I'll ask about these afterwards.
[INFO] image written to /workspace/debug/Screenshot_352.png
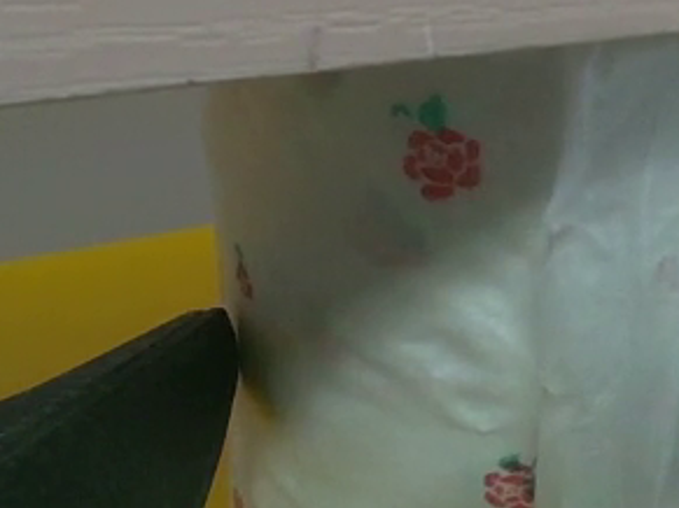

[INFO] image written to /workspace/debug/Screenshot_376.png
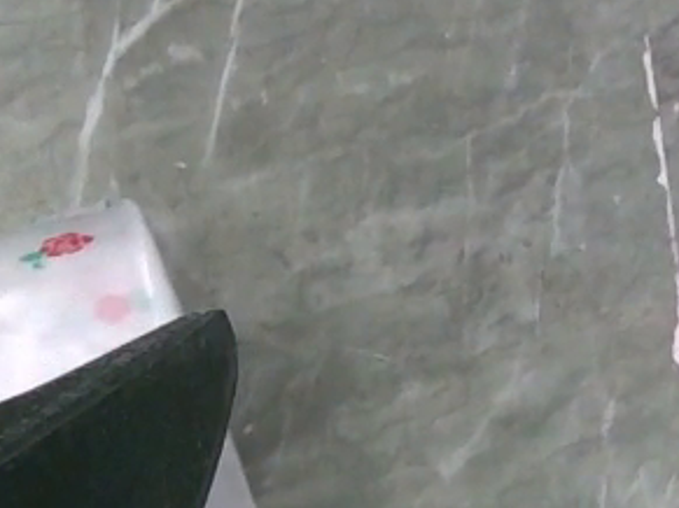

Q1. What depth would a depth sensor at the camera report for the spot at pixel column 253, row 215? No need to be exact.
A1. about 288 millimetres

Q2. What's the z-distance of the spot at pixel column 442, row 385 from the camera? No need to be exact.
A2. about 296 millimetres

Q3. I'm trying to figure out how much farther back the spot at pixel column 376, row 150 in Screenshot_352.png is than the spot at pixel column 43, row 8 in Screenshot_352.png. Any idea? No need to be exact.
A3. about 48 millimetres

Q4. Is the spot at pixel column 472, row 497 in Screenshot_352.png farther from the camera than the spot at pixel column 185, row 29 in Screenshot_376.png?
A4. no

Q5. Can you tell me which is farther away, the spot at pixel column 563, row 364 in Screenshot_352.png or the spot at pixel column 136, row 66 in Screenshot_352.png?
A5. the spot at pixel column 563, row 364 in Screenshot_352.png

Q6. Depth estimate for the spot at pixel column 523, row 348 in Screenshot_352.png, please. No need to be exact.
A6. about 116 millimetres

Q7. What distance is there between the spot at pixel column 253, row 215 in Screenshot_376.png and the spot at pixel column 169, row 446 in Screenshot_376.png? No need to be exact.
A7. about 159 millimetres

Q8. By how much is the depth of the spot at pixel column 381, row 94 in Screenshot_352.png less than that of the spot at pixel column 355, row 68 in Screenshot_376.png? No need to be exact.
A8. 190 millimetres

